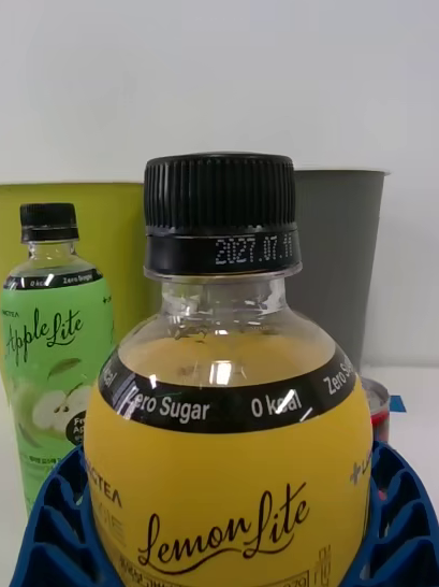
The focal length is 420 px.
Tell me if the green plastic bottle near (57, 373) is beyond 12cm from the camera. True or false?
true
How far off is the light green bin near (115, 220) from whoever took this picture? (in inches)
16.1in
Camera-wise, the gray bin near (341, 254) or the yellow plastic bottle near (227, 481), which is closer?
the yellow plastic bottle
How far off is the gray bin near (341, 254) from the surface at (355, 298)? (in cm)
5.2cm
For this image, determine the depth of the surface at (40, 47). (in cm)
51.1cm
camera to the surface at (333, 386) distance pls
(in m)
0.091m
